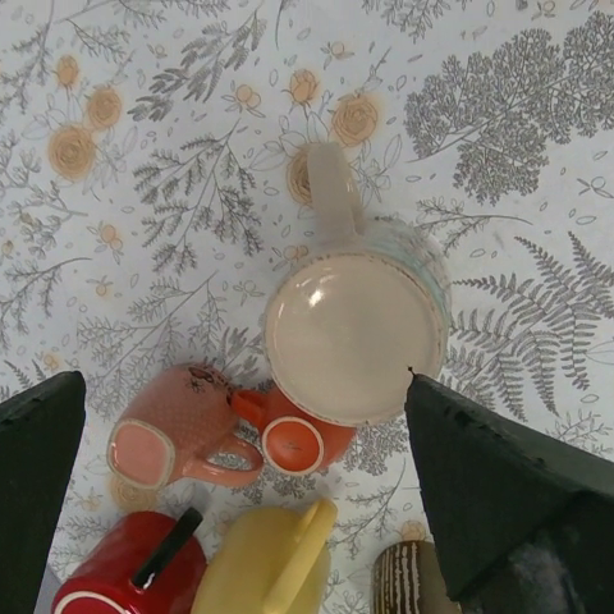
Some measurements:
Input: From the camera's view, can you rule out the small orange cup at pixel (x=299, y=441) being to the right of the red mug at pixel (x=134, y=568)?
Output: no
Input: If the small orange cup at pixel (x=299, y=441) drifted to the right in the image and the red mug at pixel (x=134, y=568) didn't move, would the two get closer horizontally?
Output: no
Input: Is the brown striped cup at pixel (x=402, y=576)'s pixel column index in the image higher than the salmon mug at pixel (x=166, y=434)'s?
Output: yes
Input: If a radar at the camera scanned the scene, which of the cream mug at pixel (x=356, y=334) or the yellow mug at pixel (x=269, y=563) would give the shorter echo delay?
Output: the cream mug
Input: Shifting the salmon mug at pixel (x=166, y=434) which way, right or left in the camera view, would widen the horizontal gap between it and the cream mug at pixel (x=356, y=334)?
Output: left
Input: In a camera frame with z pointing forward, is the z-offset from the brown striped cup at pixel (x=402, y=576) to the cream mug at pixel (x=356, y=334) negative or positive?
Output: negative
